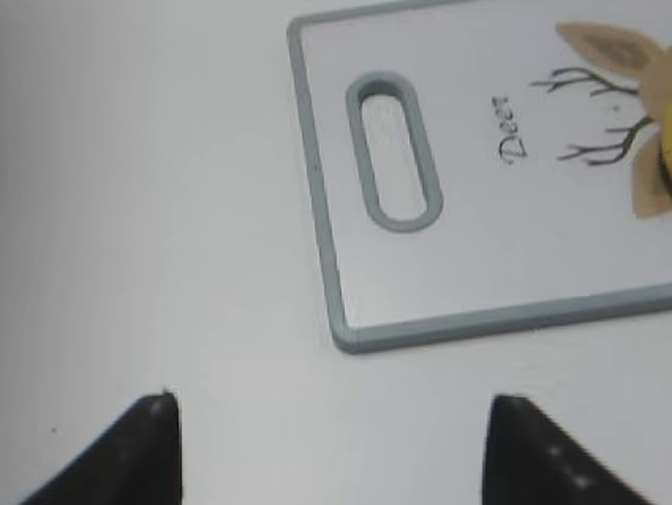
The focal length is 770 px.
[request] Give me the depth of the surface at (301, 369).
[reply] It's about 35.6 centimetres away.
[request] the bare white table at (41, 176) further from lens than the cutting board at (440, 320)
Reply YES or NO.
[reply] YES
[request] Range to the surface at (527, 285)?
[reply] 36.7 centimetres or so.
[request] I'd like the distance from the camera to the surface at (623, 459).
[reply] Depth: 32.9 centimetres.
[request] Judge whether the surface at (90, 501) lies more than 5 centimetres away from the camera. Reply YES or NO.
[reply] YES
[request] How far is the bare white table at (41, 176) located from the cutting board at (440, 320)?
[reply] approx 22.9 centimetres
